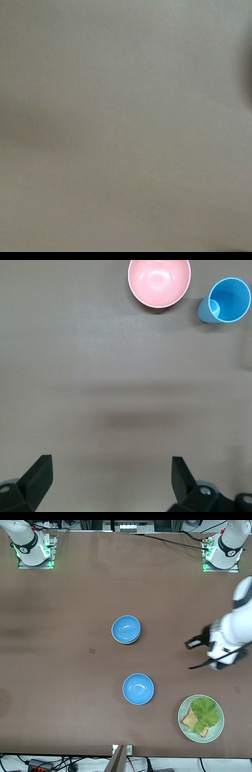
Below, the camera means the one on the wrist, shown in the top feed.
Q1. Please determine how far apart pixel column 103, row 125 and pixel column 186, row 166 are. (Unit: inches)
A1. about 3.8 in

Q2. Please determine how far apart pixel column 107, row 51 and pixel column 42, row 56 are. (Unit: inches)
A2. about 2.3 in

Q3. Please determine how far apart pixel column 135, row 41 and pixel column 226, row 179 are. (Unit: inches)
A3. about 6.9 in

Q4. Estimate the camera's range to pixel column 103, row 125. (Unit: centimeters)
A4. about 42.3 cm

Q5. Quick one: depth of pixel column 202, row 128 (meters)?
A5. about 0.438 m

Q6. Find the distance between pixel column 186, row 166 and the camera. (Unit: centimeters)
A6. about 44.8 cm

